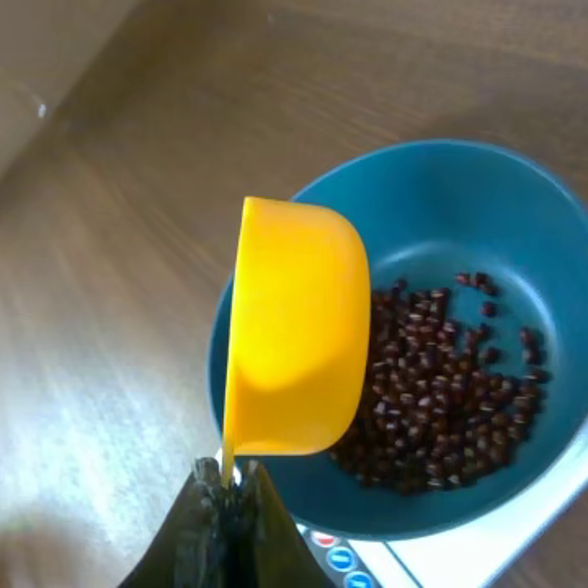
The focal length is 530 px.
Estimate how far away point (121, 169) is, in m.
0.632
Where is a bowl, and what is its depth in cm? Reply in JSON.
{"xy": [454, 206], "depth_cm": 25.0}
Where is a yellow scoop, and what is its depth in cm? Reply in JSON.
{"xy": [298, 348], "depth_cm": 10.4}
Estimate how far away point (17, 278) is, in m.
0.680
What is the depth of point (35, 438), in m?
0.498
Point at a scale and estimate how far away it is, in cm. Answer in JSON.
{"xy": [422, 562], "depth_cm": 23.4}
